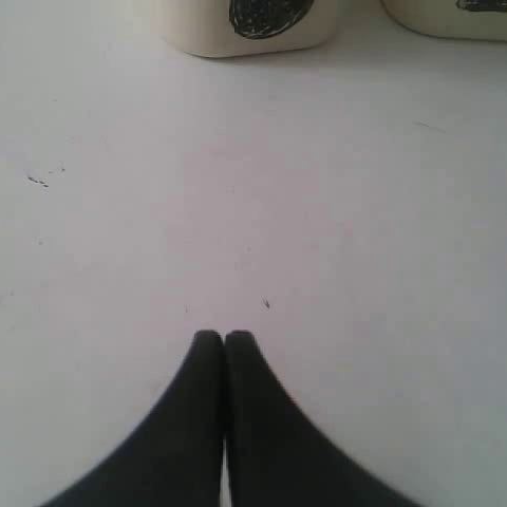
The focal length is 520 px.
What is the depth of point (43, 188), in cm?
29.3
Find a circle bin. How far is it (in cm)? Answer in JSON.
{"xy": [198, 25], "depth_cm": 37.4}
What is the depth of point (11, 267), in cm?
25.3
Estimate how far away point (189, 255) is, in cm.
27.0
